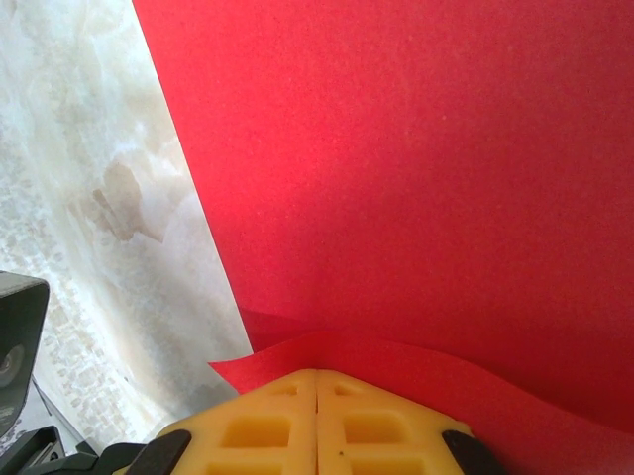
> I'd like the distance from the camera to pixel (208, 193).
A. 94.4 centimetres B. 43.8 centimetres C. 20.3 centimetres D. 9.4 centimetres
D. 9.4 centimetres
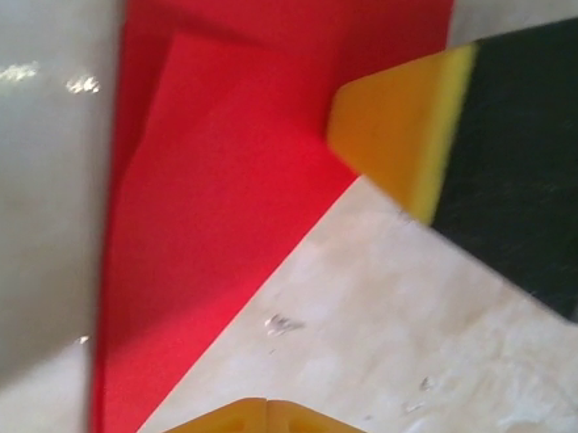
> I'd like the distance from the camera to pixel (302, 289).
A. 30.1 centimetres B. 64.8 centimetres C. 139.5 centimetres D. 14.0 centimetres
D. 14.0 centimetres
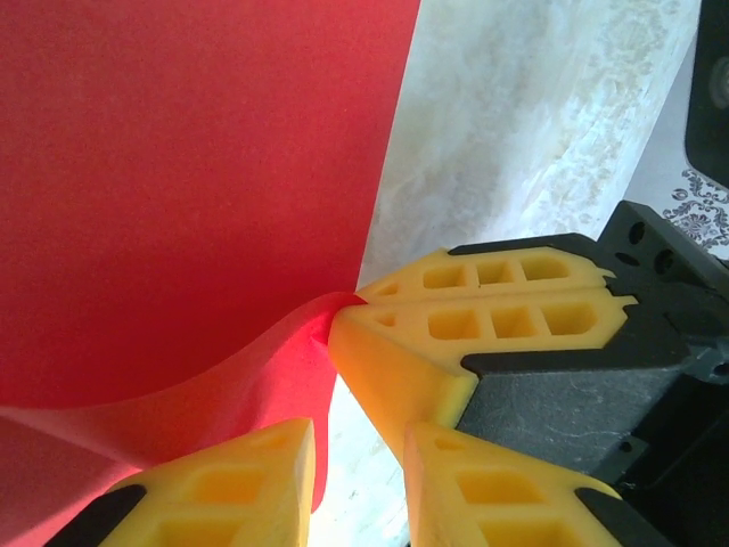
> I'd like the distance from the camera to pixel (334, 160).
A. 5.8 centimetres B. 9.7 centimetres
B. 9.7 centimetres
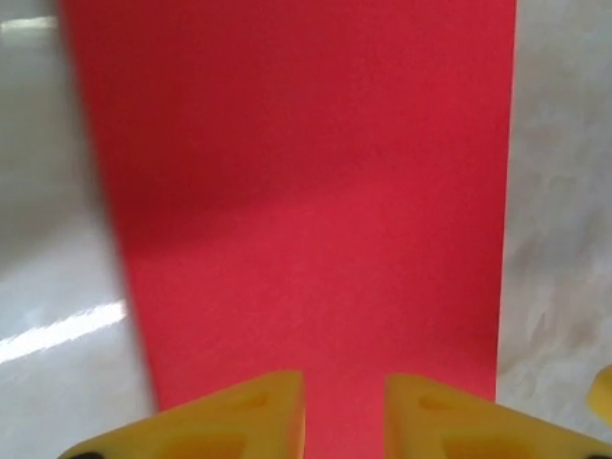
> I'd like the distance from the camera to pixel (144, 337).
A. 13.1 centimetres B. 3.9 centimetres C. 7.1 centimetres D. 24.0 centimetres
A. 13.1 centimetres
